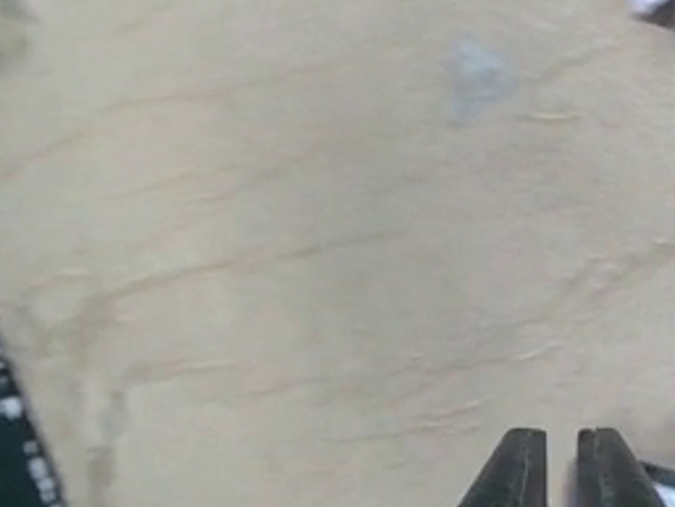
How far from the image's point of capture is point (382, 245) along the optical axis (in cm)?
25.4

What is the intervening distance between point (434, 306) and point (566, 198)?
0.040 m

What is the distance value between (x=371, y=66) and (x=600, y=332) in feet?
0.254

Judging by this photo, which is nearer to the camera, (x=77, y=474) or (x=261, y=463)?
(x=261, y=463)

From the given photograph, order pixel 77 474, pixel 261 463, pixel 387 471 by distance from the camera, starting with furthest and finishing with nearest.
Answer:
pixel 77 474, pixel 261 463, pixel 387 471

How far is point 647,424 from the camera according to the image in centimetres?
21.3

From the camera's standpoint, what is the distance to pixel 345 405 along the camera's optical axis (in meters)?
0.266

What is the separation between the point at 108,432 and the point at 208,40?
111 millimetres

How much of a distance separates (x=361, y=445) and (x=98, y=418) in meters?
0.094

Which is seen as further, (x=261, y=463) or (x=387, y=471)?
(x=261, y=463)

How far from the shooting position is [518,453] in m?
0.128

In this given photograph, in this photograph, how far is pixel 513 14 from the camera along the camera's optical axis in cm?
22.6

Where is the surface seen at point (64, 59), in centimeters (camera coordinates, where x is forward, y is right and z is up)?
(32.0, -6.8, 5.0)

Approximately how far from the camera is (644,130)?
0.684ft

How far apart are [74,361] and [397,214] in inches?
4.83

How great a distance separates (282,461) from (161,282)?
5.7 centimetres

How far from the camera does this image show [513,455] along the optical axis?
0.127 meters

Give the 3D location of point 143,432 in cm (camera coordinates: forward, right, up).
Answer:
(31.5, -4.9, -4.8)

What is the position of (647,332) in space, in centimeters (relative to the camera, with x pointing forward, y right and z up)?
(21.1, 5.9, -1.5)

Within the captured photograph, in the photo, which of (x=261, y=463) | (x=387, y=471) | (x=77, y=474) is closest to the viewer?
(x=387, y=471)

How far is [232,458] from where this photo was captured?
0.293 metres

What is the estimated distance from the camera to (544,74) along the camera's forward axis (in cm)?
22.2
